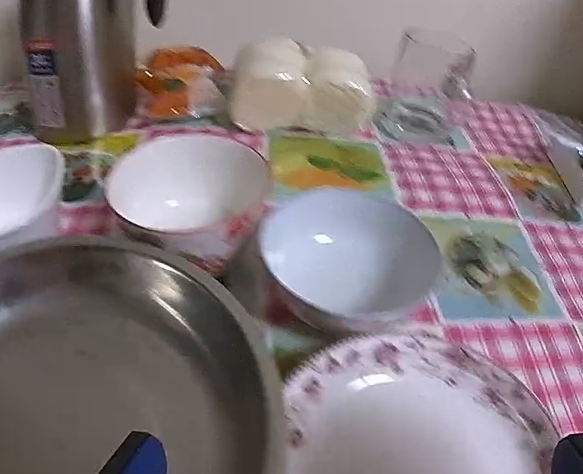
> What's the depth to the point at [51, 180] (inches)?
12.9
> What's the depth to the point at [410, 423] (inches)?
9.7
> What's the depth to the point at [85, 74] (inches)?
15.9
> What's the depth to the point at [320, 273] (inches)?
12.3
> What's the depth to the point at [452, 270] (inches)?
13.9
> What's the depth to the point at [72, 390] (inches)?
8.7
